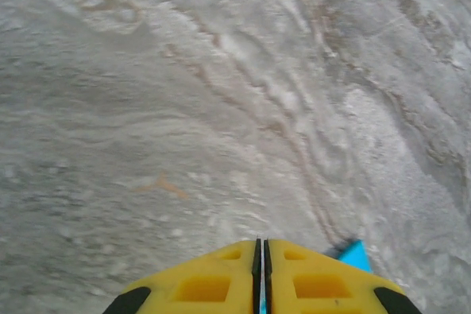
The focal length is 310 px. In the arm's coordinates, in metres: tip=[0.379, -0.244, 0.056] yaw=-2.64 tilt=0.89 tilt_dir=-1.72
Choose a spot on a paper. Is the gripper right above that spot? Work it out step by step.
Paper: at (355, 255)
Where the gripper would land: (202, 245)
Error right in the picture ≈ 0.087 m
Error up in the picture ≈ -0.010 m
Picture right, in the arm's axes = (cos(yaw), sin(yaw)) = (cos(-2.64), sin(-2.64)) = (-0.877, -0.481)
Picture up, in the arm's axes = (-sin(yaw), cos(yaw)) = (0.481, -0.877)
Move = error right × picture right + error up × picture up = 0.087 × (-0.877, -0.481) + (-0.010) × (0.481, -0.877) = (-0.081, -0.033) m
New position = tip + move = (0.379, -0.244) + (-0.081, -0.033) = (0.298, -0.277) m
Length of the move = √((-0.081)² + (-0.033)²) = 0.087 m
Lined up (within 0.02 m)? 0.087 ≥ 0.02, so no
